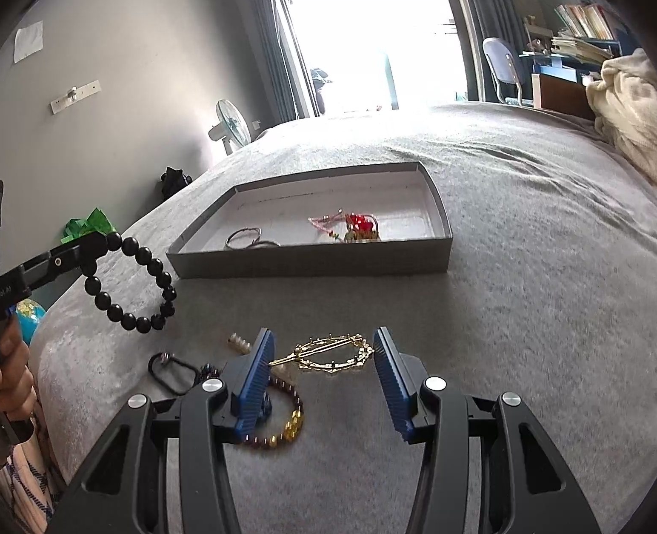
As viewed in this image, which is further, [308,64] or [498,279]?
[308,64]

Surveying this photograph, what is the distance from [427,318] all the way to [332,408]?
9.0cm

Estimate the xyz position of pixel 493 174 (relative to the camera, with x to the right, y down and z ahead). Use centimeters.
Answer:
(25.5, -14.2, 32.7)

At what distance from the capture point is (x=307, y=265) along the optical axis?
22.7 cm

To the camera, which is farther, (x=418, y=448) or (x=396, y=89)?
(x=396, y=89)

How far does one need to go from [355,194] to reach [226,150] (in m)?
1.78

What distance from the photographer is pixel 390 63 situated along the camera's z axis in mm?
1943

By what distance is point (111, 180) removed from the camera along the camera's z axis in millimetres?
1062

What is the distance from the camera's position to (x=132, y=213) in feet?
4.06

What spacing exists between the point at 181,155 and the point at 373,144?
1.56 m

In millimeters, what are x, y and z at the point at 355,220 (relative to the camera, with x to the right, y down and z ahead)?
(27, -47, 261)

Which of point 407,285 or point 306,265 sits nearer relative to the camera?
point 407,285

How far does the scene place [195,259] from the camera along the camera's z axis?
0.25 metres

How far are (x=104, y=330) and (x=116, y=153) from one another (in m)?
1.49

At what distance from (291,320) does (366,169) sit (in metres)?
0.25

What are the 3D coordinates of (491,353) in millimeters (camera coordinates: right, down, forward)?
(106, 55, 140)

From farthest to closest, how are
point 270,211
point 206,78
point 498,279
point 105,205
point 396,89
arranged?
point 396,89
point 206,78
point 105,205
point 270,211
point 498,279

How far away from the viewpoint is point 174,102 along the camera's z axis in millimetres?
1339

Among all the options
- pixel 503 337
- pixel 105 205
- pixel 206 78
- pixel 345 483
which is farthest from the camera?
pixel 206 78

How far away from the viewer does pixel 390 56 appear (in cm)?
191.9

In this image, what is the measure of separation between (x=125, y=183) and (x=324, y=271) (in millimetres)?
1605

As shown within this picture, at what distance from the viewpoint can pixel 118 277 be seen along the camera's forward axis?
0.32 m

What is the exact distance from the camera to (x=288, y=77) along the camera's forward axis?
2.00m
